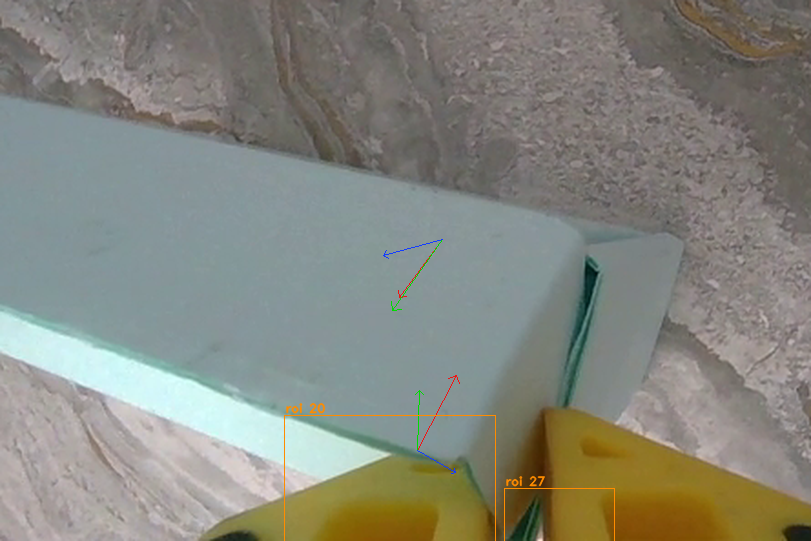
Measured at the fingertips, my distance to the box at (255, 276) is 1.7 inches.
